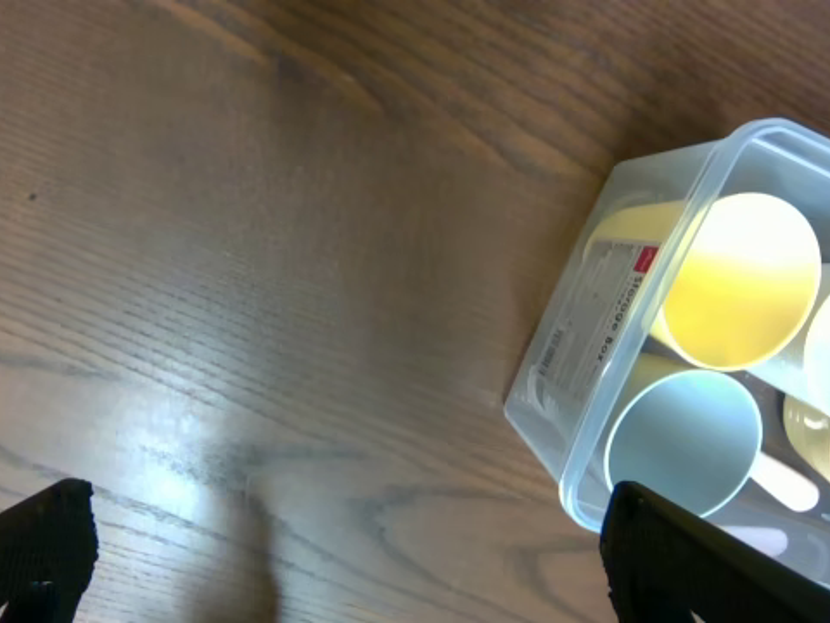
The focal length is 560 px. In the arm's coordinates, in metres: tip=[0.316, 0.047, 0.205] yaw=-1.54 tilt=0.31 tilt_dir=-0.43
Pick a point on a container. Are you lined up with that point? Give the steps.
Container: at (773, 158)
Going straight down, the gripper lands at: (283, 302)
Error right in the picture ≈ 0.200 m
Error up in the picture ≈ 0.073 m
Picture right, in the arm's axes = (cos(yaw), sin(yaw)) = (cos(-1.54), sin(-1.54)) = (0.031, -1.000)
Picture up, in the arm's axes = (-sin(yaw), cos(yaw)) = (1.000, 0.031)
Move = error right × picture right + error up × picture up = 0.200 × (0.031, -1.000) + 0.073 × (1.000, 0.031) = (0.079, -0.198) m
New position = tip + move = (0.316, 0.047) + (0.079, -0.198) = (0.395, -0.151) m
Distance to move = √(0.079² + (-0.198)²) = 0.213 m
Lined up (within 0.02 m)? 0.213 ≥ 0.02, so no
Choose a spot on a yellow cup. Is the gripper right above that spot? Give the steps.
Yellow cup: at (739, 303)
Going straight down, the gripper lands at: (283, 302)
Error right in the picture ≈ 0.206 m
Error up in the picture ≈ 0.010 m
Picture right, in the arm's axes = (cos(yaw), sin(yaw)) = (cos(-1.54), sin(-1.54)) = (0.031, -1.000)
Picture up, in the arm's axes = (-sin(yaw), cos(yaw)) = (1.000, 0.031)
Move = error right × picture right + error up × picture up = 0.206 × (0.031, -1.000) + 0.010 × (1.000, 0.031) = (0.016, -0.206) m
New position = tip + move = (0.316, 0.047) + (0.016, -0.206) = (0.332, -0.159) m
Distance to move = √(0.016² + (-0.206)²) = 0.207 m
Lined up (within 0.02 m)? 0.207 ≥ 0.02, so no
